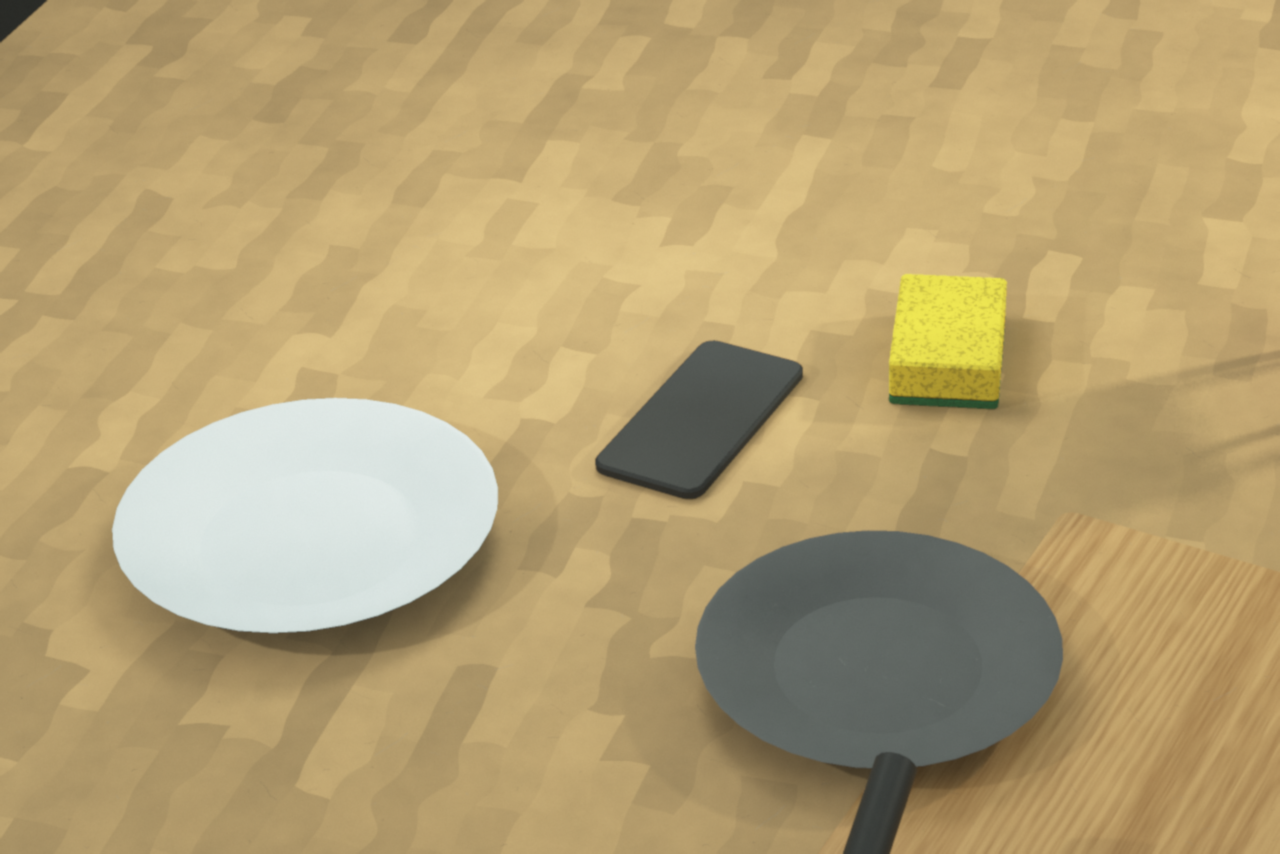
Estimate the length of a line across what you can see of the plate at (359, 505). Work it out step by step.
Real span ≈ 22.7 cm
Edges: (114, 546), (495, 483)
Apparent span = √((495 − 114)² + (546 − 483)²) = 386 px
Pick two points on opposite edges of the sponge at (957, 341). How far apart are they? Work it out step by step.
Real span ≈ 6.9 cm
Edges: (892, 338), (1002, 344)
Apparent span = √((1002 − 892)² + (344 − 338)²) = 110 px
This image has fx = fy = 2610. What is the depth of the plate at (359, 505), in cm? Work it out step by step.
Distance from the camera = focal length × real span / apparent span = 2610 × 22.7 / 386 = 153.5 cm
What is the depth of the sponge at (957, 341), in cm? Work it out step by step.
Distance from the camera = focal length × real span / apparent span = 2610 × 6.9 / 110 = 163.7 cm
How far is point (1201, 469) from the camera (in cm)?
158.0
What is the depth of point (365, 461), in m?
1.614
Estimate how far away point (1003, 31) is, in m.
2.058
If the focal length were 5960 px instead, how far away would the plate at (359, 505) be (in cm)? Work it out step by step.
Distance from the camera = focal length × real span / apparent span = 5960 × 22.7 / 386 = 350.5 cm
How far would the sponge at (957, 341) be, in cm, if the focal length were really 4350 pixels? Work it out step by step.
Distance from the camera = focal length × real span / apparent span = 4350 × 6.9 / 110 = 272.9 cm
